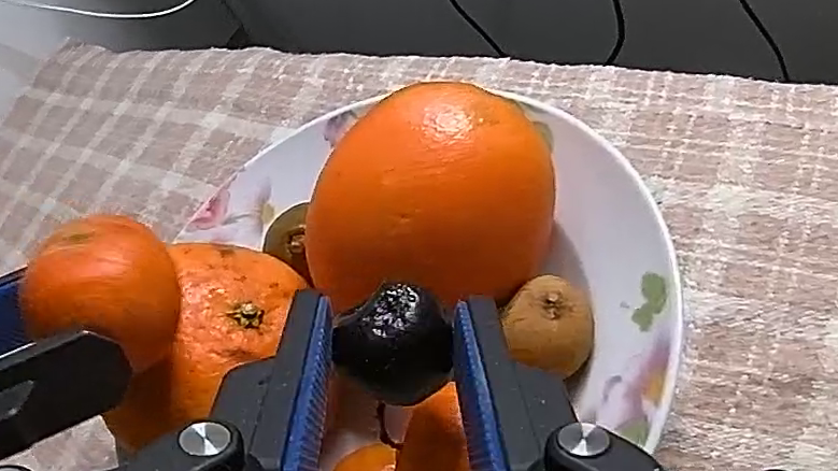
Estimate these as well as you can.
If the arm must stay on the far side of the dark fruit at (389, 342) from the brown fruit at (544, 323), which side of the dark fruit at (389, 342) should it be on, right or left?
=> Left.
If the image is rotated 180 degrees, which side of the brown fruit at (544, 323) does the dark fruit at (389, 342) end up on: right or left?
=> Right.
